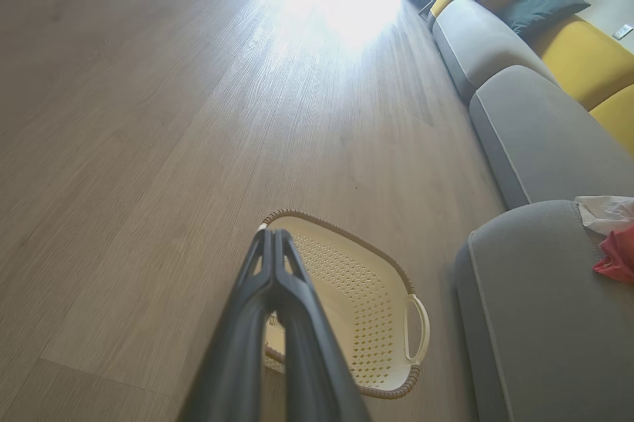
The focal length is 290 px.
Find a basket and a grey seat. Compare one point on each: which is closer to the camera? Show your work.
Basket: pixel (360, 280), depth ≈ 55.7 cm
Grey seat: pixel (480, 46), depth ≈ 159.8 cm
Compare the depths: 55.7 < 159.8
Closer: basket
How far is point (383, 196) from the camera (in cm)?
85.4
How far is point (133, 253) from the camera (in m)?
0.49
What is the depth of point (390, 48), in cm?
165.7
